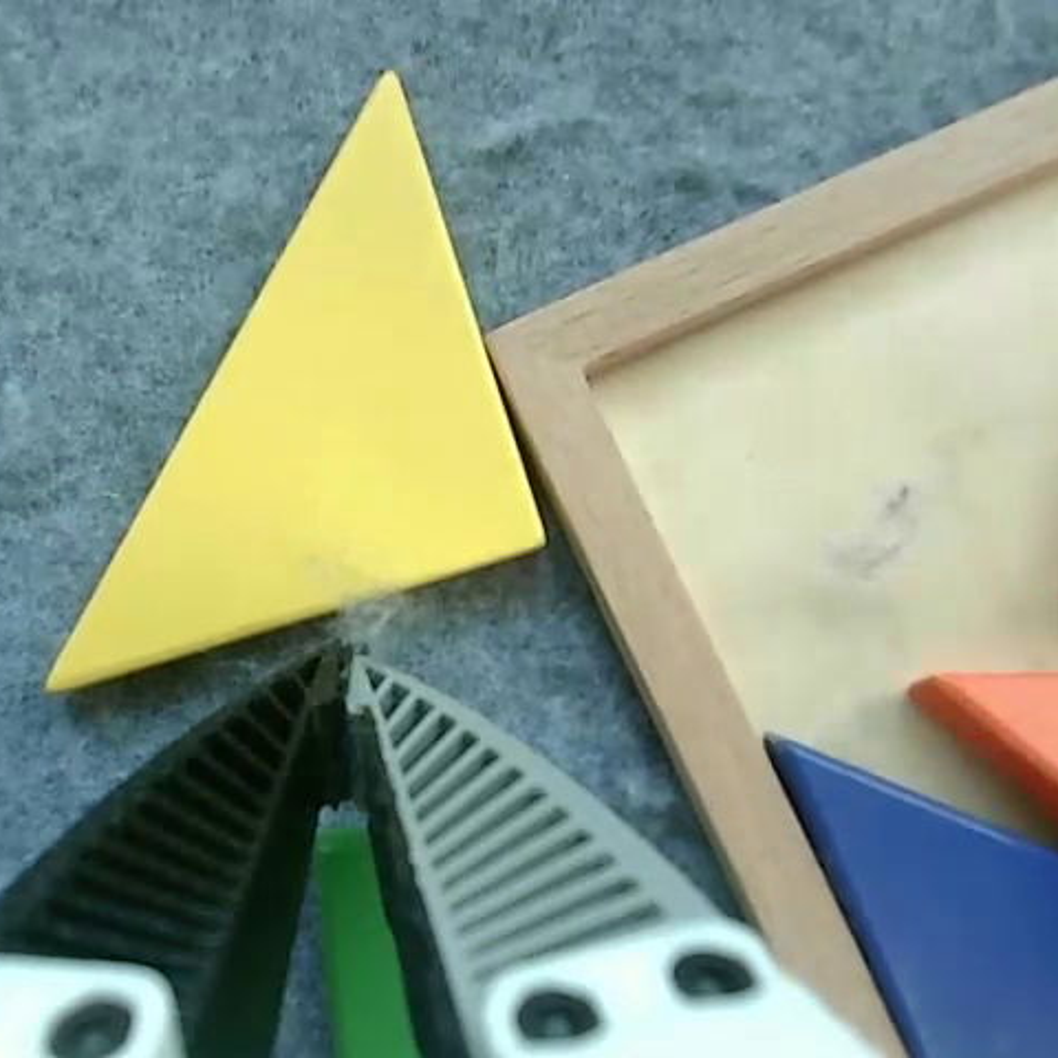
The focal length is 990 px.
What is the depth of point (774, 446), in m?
0.133
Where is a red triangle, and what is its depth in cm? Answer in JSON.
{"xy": [1032, 721], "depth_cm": 11.9}
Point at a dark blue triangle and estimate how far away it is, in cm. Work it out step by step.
Pixel: (973, 920)
Edges: (888, 1003), (966, 816)
Size in the image = √((966 − 888)² + (1003 − 816)²) = 203 px
Physical size ≈ 2.4 cm
Distance from the camera = focal length × physical size / size in the image = 990 × 2.4 / 203 = 11.7 cm
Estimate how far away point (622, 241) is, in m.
0.139
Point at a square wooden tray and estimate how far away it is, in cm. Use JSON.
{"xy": [821, 501], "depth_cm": 13.2}
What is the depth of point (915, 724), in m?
0.129
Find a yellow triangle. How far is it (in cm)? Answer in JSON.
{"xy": [340, 472], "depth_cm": 13.1}
